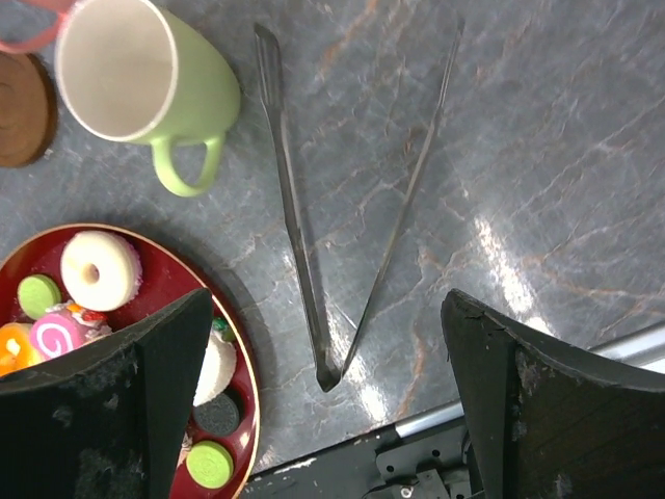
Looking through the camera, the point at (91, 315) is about 356 mm away.
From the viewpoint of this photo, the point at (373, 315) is 320 mm away.
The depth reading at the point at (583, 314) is 283 mm.
